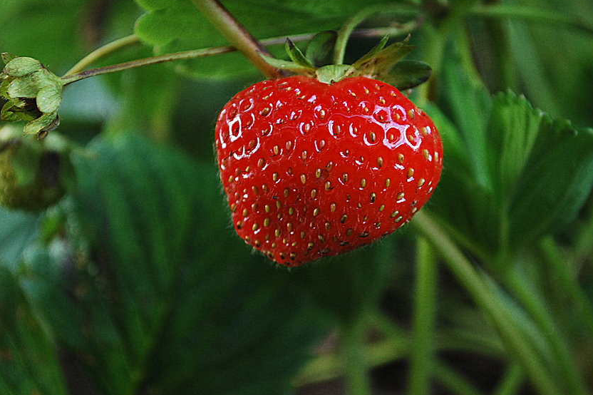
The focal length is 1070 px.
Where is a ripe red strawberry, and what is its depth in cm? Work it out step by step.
Pixel: (323, 165)
Edge pixels: (221, 175), (440, 152)
Apparent span = sqrt((440 - 221)**2 + (175 - 152)**2) = 220 px
True span ~ 2.9 cm
Depth = focal length * true span / apparent span = 1070 * 2.9 / 220 = 14.1 cm
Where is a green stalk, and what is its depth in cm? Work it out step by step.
Pixel: (197, 53)
Edge pixels: (62, 76), (417, 25)
Apparent span = sqrt((417 - 62)**2 + (76 - 25)**2) = 359 px
True span ~ 4.8 cm
Depth = focal length * true span / apparent span = 1070 * 4.8 / 359 = 14.3 cm
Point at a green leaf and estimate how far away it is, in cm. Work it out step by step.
Pixel: (510, 167)
Edge pixels: (430, 115), (585, 199)
Apparent span = sqrt((585 - 430)**2 + (199 - 115)**2) = 176 px
True span ~ 2.7 cm
Depth = focal length * true span / apparent span = 1070 * 2.7 / 176 = 16.4 cm
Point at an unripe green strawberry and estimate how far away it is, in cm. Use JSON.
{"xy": [25, 170], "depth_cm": 17.4}
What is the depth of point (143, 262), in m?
0.213
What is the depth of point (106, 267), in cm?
21.0
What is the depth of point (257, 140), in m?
0.140
